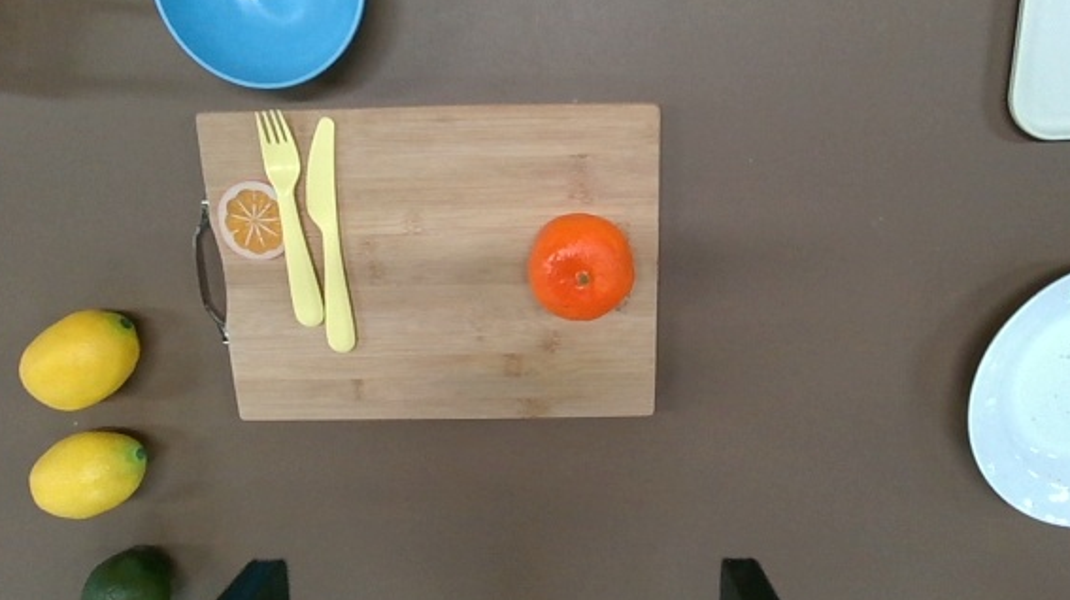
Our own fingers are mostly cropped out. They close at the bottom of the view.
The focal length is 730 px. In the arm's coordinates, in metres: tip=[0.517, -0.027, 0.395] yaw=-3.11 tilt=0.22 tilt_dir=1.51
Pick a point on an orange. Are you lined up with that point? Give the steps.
Orange: pixel (578, 266)
Going straight down, the gripper lands at: (547, 237)
Gap right in the image ≈ 0.020 m
Gap up in the image ≈ -0.017 m
Image right, in the arm's axes = (cos(yaw), sin(yaw)) = (cos(-3.11), sin(-3.11)) = (-1.000, -0.032)
Image up, in the arm's axes = (-sin(yaw), cos(yaw)) = (0.032, -1.000)
Move = gap right × image right + gap up × image up = 0.020 × (-1.000, -0.032) + (-0.017) × (0.032, -1.000) = (-0.021, 0.016) m
Goal = tip + move = (0.517, -0.027) + (-0.021, 0.016) = (0.496, -0.011) m
Distance to move = √((-0.021)² + 0.016²) = 0.026 m
Lined up (within 0.02 m)? 0.026 ≥ 0.02, so no
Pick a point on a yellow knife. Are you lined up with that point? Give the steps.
Yellow knife: pixel (323, 172)
Going straight down, the gripper lands at: (547, 237)
Gap right in the image ≈ -0.160 m
Gap up in the image ≈ 0.042 m
Image right, in the arm's axes = (cos(yaw), sin(yaw)) = (cos(-3.11), sin(-3.11)) = (-1.000, -0.032)
Image up, in the arm's axes = (-sin(yaw), cos(yaw)) = (0.032, -1.000)
Move = gap right × image right + gap up × image up = -0.160 × (-1.000, -0.032) + 0.042 × (0.032, -1.000) = (0.161, -0.037) m
Goal = tip + move = (0.517, -0.027) + (0.161, -0.037) = (0.678, -0.064) m
Distance to move = √(0.161² + (-0.037)²) = 0.165 m
Lined up (within 0.02 m)? 0.165 ≥ 0.02, so no
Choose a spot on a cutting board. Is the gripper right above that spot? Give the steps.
Cutting board: pixel (448, 191)
Going straight down, the gripper lands at: (547, 237)
Gap right in the image ≈ -0.072 m
Gap up in the image ≈ 0.026 m
Image right, in the arm's axes = (cos(yaw), sin(yaw)) = (cos(-3.11), sin(-3.11)) = (-1.000, -0.032)
Image up, in the arm's axes = (-sin(yaw), cos(yaw)) = (0.032, -1.000)
Move = gap right × image right + gap up × image up = -0.072 × (-1.000, -0.032) + 0.026 × (0.032, -1.000) = (0.073, -0.024) m
Goal = tip + move = (0.517, -0.027) + (0.073, -0.024) = (0.590, -0.051) m
Distance to move = √(0.073² + (-0.024)²) = 0.077 m
Lined up (within 0.02 m)? 0.077 ≥ 0.02, so no
